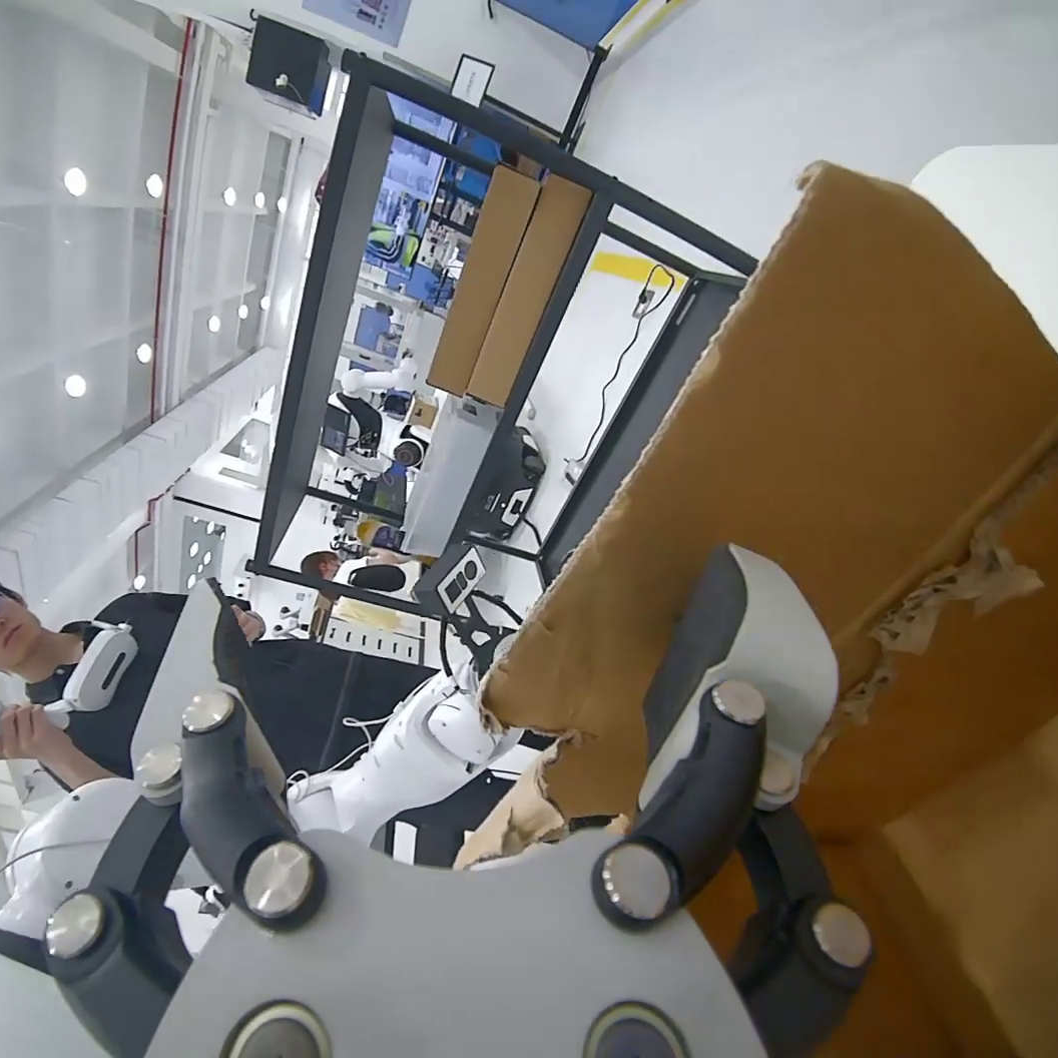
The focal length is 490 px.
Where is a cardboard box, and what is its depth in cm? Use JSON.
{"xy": [510, 199], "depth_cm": 62.8}
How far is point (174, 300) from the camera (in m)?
4.62
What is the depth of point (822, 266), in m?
0.10
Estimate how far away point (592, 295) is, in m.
2.37
